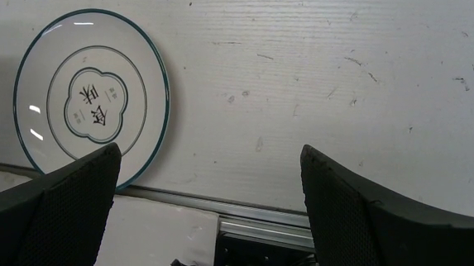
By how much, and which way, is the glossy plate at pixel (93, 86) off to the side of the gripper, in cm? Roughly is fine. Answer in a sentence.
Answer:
To be in line with the glossy plate at pixel (93, 86), the fingertips should slide 14 cm left.
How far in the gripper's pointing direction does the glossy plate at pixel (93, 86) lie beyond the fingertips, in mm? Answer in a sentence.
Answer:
The approach depth from the fingertips to the glossy plate at pixel (93, 86) is about 171 mm.
